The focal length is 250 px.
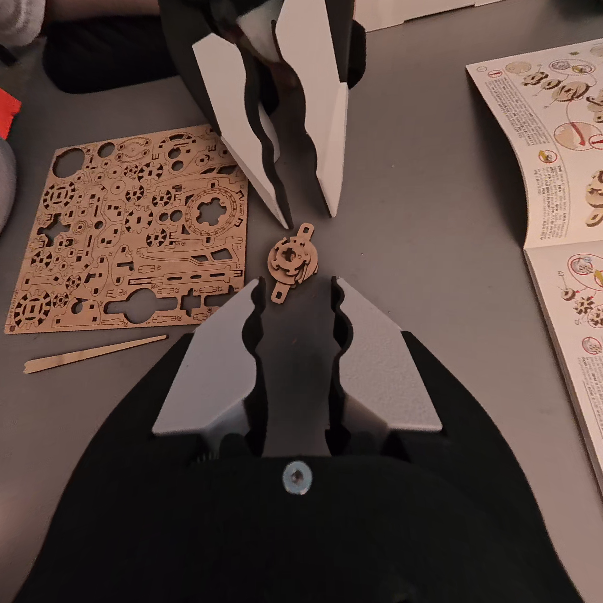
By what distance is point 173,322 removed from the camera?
0.165m

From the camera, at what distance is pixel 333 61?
0.390ft

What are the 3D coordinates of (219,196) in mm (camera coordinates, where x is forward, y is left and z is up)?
(186, 60, 77)

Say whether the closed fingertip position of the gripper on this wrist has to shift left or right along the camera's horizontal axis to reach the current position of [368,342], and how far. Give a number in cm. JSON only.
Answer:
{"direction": "right", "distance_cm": 2.5}

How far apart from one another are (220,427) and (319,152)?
0.137 metres

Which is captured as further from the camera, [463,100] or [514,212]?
[463,100]

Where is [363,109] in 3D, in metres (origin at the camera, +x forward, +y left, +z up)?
(0.190, -0.047, 0.145)

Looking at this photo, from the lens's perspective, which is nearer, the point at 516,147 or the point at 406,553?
the point at 406,553

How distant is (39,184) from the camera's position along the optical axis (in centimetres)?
22.0

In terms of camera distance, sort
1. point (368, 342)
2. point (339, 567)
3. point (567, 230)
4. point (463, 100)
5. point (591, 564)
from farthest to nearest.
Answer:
1. point (463, 100)
2. point (567, 230)
3. point (591, 564)
4. point (368, 342)
5. point (339, 567)

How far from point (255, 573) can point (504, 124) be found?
231 millimetres

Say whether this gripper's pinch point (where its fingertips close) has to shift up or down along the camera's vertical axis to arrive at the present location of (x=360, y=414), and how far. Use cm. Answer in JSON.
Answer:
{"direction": "down", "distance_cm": 4.3}

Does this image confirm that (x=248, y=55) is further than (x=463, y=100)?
No

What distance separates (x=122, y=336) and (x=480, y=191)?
0.829 ft

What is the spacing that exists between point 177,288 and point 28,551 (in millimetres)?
169

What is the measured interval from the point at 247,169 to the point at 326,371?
0.421ft

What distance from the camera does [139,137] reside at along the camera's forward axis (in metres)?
0.214

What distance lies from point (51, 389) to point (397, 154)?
0.926 ft

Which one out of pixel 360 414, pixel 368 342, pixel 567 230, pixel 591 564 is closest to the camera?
pixel 360 414

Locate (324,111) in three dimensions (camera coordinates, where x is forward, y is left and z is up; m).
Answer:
(0.128, -0.012, 0.096)

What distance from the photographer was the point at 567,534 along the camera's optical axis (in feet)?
0.371

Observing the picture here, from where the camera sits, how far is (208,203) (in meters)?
0.188

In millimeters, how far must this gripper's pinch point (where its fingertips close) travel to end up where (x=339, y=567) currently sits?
126

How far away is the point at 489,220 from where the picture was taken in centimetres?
15.5

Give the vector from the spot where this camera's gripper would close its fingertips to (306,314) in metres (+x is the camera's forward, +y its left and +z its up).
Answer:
(0.004, -0.004, -0.021)

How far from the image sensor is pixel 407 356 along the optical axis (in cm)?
8.3

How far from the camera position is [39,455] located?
15.7 cm
